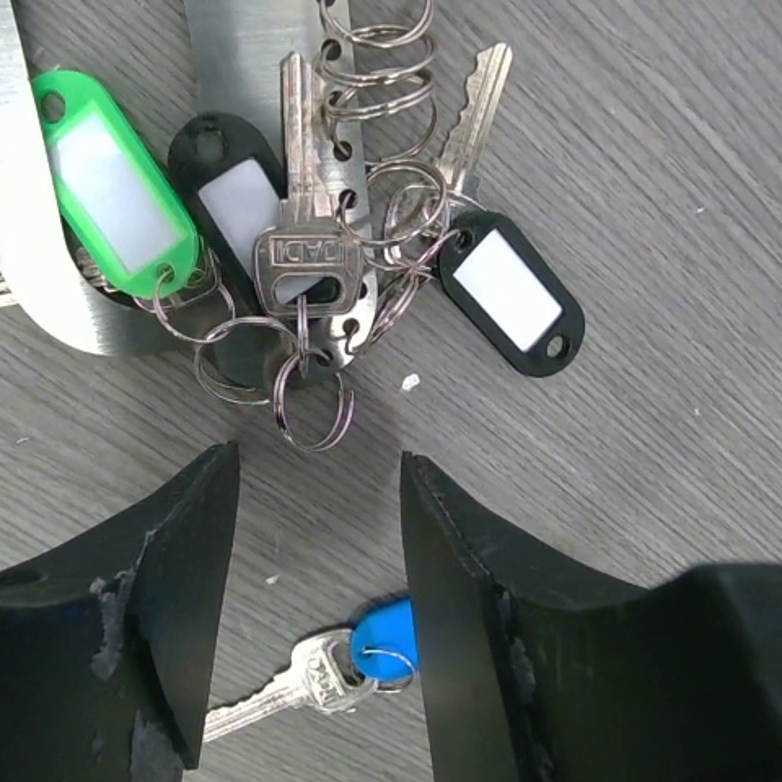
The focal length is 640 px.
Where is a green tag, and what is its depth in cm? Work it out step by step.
Location: (121, 207)
Endpoints: (37, 76), (175, 291)
Size in pixels = sqrt((175 - 37)^2 + (291 - 76)^2) = 255 px
Real size ≈ 4.9 cm
Distance = focal length * real size / size in pixels = 640 * 4.9 / 255 = 12.3 cm
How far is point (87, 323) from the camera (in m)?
0.137
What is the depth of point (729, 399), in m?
0.172
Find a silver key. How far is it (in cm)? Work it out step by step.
Location: (305, 248)
Endpoints: (308, 64), (308, 313)
Size in pixels = 313 - 64 = 249 px
Real size ≈ 5.2 cm
Distance = focal length * real size / size in pixels = 640 * 5.2 / 249 = 13.4 cm
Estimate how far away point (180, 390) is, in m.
0.148
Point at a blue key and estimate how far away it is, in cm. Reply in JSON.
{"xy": [385, 631], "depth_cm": 16.9}
